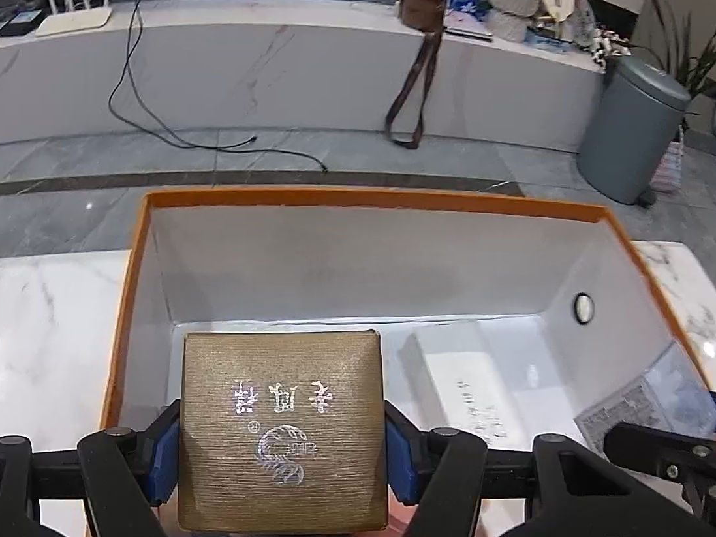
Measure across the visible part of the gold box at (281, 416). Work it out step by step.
Actual size: about 5.3 cm
Opposite edges: (280, 333), (283, 534)
Apparent size = sqrt((283 - 280)^2 + (534 - 333)^2) = 201 px
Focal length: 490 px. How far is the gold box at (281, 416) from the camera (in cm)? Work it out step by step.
Depth = focal length * actual size / apparent size = 490 * 5.3 / 201 = 12.9 cm
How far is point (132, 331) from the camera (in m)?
0.206
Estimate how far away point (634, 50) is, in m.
1.101
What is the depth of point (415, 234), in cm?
27.5
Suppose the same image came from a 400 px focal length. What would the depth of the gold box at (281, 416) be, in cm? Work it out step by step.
Depth = focal length * actual size / apparent size = 400 * 5.3 / 201 = 10.5 cm
